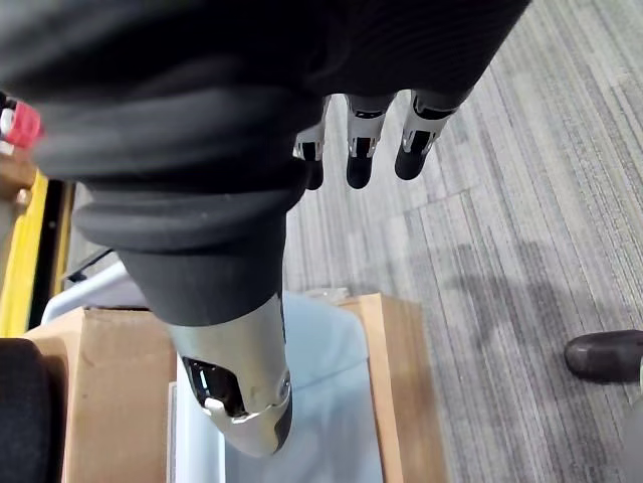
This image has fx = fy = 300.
What distance is the point at [495, 221] from the camera at (cm)? Answer: 55.4 cm
What distance is the point at [282, 389] from the camera at (cm)? Answer: 8.8 cm
What distance is the point at [525, 20] from the camera at (cm)? Answer: 59.2 cm
What distance is the point at [198, 355] from the camera at (cm)? Answer: 6.9 cm
What distance is the point at [500, 392] from the camera at (cm)? Answer: 50.1 cm
What distance is the point at [250, 320] from the camera at (cm)? Answer: 6.7 cm
What is the distance between the camera and the point at [448, 431] (cm)? Answer: 52.9 cm
